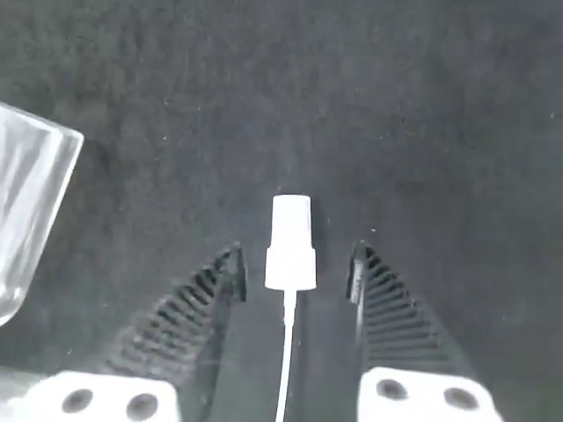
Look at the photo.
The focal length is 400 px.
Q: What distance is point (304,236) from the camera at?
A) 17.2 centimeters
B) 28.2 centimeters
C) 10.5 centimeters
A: A
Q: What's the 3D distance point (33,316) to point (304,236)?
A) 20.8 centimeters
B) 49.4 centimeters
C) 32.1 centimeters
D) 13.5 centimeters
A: D
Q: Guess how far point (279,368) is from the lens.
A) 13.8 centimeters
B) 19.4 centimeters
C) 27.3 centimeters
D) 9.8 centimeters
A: B
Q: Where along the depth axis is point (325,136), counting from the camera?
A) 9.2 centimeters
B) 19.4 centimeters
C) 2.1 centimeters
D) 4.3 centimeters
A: B
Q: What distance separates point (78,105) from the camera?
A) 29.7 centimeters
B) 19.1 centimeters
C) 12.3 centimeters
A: B
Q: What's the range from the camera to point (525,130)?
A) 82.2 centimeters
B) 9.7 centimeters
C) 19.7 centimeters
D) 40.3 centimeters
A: C
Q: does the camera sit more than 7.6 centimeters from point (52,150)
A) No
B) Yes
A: B
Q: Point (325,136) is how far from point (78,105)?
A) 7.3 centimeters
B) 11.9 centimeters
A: B
